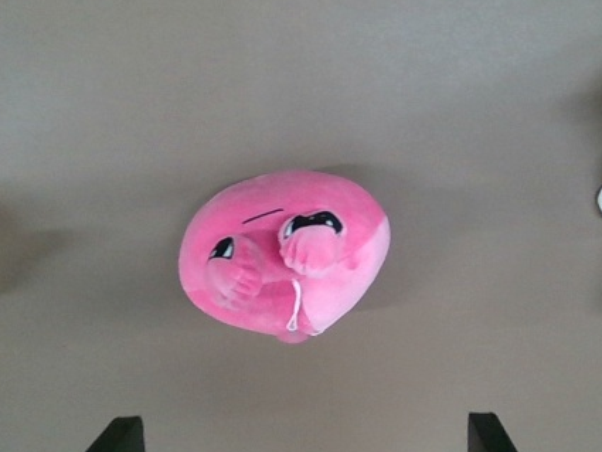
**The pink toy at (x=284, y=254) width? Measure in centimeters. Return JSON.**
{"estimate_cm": 15.7}

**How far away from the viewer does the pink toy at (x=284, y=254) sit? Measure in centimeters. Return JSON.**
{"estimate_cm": 38.4}

